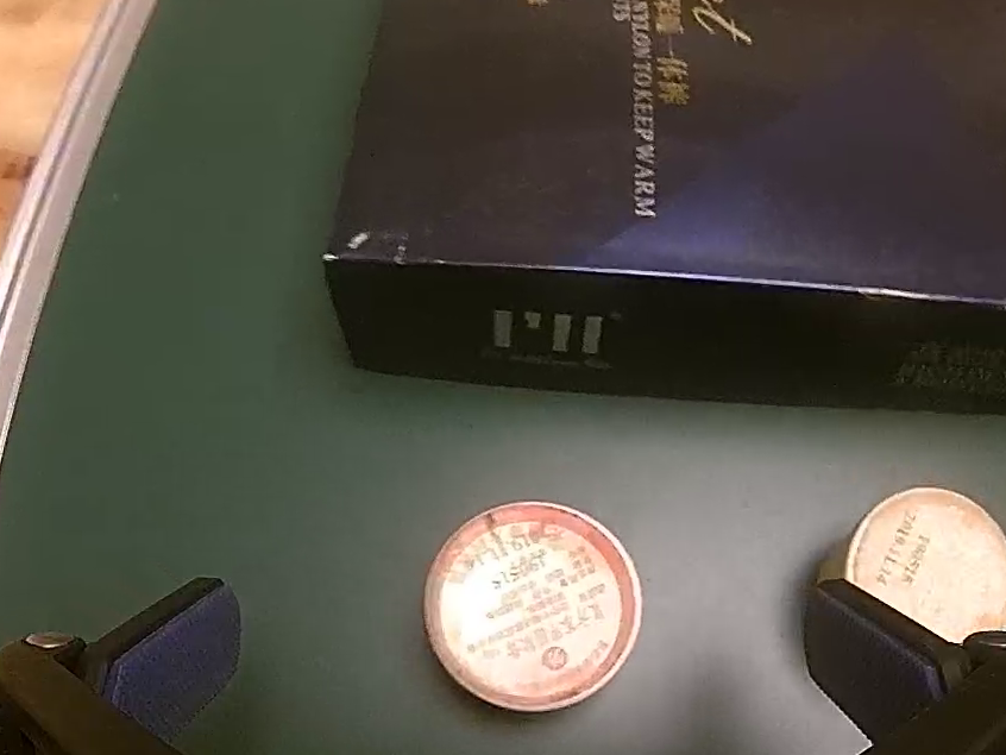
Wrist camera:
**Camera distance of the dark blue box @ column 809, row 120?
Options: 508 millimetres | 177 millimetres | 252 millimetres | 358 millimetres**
177 millimetres

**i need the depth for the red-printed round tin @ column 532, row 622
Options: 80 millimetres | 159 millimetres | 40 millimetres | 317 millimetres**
159 millimetres

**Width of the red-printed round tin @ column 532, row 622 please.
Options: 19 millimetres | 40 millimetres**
40 millimetres

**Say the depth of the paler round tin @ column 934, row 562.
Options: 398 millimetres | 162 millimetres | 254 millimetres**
162 millimetres

